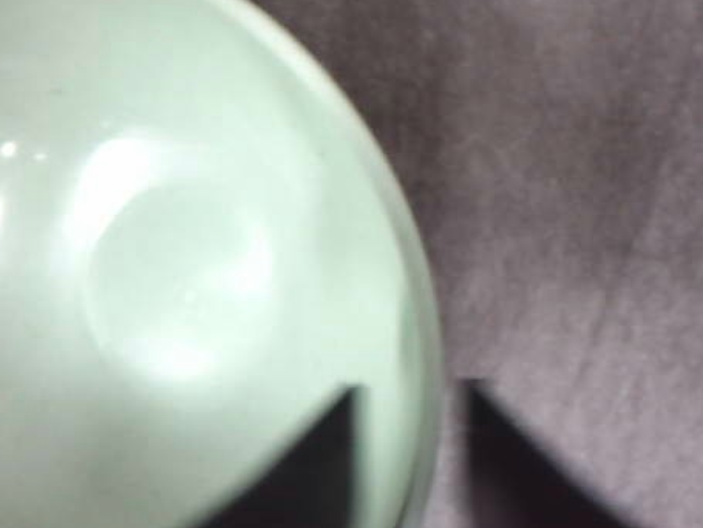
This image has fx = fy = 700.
Need depth of point <380, 107> from the camera. Use cm. Tell me briefly. -> Maybe 15.3 centimetres.
Estimate the camera's range to point <319, 428>. Use cm. Tell me briefly. -> 10.7 centimetres from the camera.
In the actual world, point <314, 317> is how far from point <365, 187> in cm? Tell me briefly. -> roughly 3.8 centimetres
Tell me: point <365, 187> or point <153, 320>, which is nearer the camera? Tell me briefly. -> Point <365, 187> is in front.
What's the distance between point <159, 454> and point <380, 107> in cm? Tell me briefly. -> Best guess: 8.9 centimetres.
What's the depth of point <314, 317> in this frame in cm? Tell me briefly. -> 14.3 centimetres, roughly.
Need to know the nearer one: point <252, 485> or point <159, 454>. Tell me briefly. -> It's point <252, 485>.
